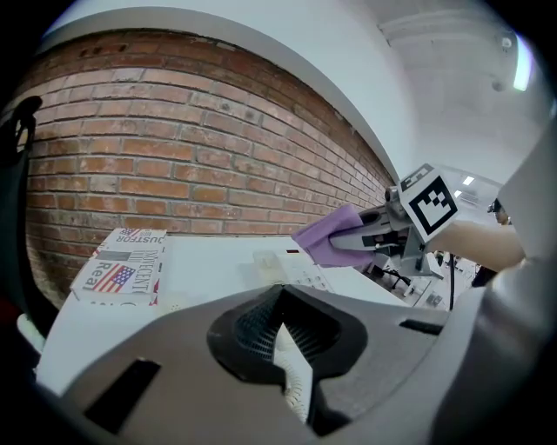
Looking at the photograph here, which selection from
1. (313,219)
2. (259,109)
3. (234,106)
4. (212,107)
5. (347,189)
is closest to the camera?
(212,107)

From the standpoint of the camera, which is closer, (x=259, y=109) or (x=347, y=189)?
(x=259, y=109)

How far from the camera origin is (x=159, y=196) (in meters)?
0.322

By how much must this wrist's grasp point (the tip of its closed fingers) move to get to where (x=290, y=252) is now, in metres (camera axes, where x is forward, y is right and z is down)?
(0.230, 0.020, 0.028)

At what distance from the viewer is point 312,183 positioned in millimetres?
632

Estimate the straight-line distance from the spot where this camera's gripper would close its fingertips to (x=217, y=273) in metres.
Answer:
0.254

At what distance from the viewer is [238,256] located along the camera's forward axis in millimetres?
387

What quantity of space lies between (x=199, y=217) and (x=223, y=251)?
148 millimetres

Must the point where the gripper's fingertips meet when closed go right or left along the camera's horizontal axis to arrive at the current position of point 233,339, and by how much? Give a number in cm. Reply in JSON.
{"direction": "left", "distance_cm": 2.6}

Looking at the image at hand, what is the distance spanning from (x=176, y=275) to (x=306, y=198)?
595 mm

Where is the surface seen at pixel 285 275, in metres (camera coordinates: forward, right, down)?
(0.271, 0.012, 0.115)

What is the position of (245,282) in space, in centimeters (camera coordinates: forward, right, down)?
(29.0, -8.0, 14.5)

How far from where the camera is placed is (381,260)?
201.0cm

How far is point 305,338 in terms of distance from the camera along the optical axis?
2.78 inches

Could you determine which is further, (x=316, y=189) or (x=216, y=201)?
(x=316, y=189)

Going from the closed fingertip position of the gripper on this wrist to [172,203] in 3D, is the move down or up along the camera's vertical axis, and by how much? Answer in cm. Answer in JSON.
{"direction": "up", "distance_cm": 11.1}

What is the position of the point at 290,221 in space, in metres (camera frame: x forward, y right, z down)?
(0.635, 0.051, -0.003)

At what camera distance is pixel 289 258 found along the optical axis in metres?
0.320

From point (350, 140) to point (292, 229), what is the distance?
0.654m

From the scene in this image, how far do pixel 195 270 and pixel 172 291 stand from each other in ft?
0.260

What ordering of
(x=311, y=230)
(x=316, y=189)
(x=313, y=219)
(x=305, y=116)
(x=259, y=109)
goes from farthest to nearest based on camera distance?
(x=313, y=219)
(x=316, y=189)
(x=305, y=116)
(x=259, y=109)
(x=311, y=230)

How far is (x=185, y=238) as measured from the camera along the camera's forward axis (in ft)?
1.275

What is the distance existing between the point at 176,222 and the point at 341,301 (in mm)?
492

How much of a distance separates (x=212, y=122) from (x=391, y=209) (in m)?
0.509

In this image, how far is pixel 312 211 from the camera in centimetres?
69.3

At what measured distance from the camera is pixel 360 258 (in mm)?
211

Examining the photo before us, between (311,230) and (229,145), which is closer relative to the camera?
(311,230)
